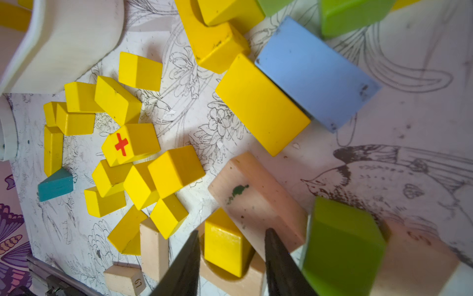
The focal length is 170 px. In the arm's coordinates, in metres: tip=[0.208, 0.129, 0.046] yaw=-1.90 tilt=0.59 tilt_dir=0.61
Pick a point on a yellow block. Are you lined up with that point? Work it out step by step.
Yellow block: pixel (225, 246)
Going straight down, the gripper lands at: (242, 228)
Error right in the image ≈ -0.013 m
Error up in the image ≈ -0.016 m
Image right, in the arm's axes = (cos(yaw), sin(yaw)) = (cos(-1.90), sin(-1.90)) = (-0.323, -0.946)
Image up, in the arm's axes = (-sin(yaw), cos(yaw)) = (0.946, -0.323)
Move = error right * image right + error up * image up = -0.013 * (-0.323, -0.946) + (-0.016) * (0.946, -0.323) = (-0.011, 0.017) m
Target = tip + move = (0.208, 0.129) + (-0.011, 0.017) = (0.197, 0.146) m
Length of the move = sqrt((-0.011)^2 + 0.017^2) = 0.02025 m
Lined up (within 0.02 m)? 0.02025 >= 0.02, so no
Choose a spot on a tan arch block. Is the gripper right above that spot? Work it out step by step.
Tan arch block: pixel (230, 282)
Going straight down, the gripper lands at: (242, 228)
Error right in the image ≈ -0.009 m
Error up in the image ≈ -0.040 m
Image right, in the arm's axes = (cos(yaw), sin(yaw)) = (cos(-1.90), sin(-1.90)) = (-0.323, -0.946)
Image up, in the arm's axes = (-sin(yaw), cos(yaw)) = (0.946, -0.323)
Move = error right * image right + error up * image up = -0.009 * (-0.323, -0.946) + (-0.040) * (0.946, -0.323) = (-0.035, 0.021) m
Target = tip + move = (0.208, 0.129) + (-0.035, 0.021) = (0.173, 0.150) m
Length of the move = sqrt((-0.035)^2 + 0.021^2) = 0.041 m
Lined up (within 0.02 m)? 0.041 >= 0.02, so no
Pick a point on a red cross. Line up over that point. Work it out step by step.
Red cross: pixel (121, 144)
Going straight down, the gripper lands at: (242, 228)
Error right in the image ≈ -0.123 m
Error up in the image ≈ 0.041 m
Image right, in the arm's axes = (cos(yaw), sin(yaw)) = (cos(-1.90), sin(-1.90)) = (-0.323, -0.946)
Image up, in the arm's axes = (-sin(yaw), cos(yaw)) = (0.946, -0.323)
Move = error right * image right + error up * image up = -0.123 * (-0.323, -0.946) + 0.041 * (0.946, -0.323) = (0.079, 0.103) m
Target = tip + move = (0.208, 0.129) + (0.079, 0.103) = (0.287, 0.232) m
Length of the move = sqrt(0.079^2 + 0.103^2) = 0.130 m
Lined up before the move (within 0.02 m)? 0.130 >= 0.02, so no
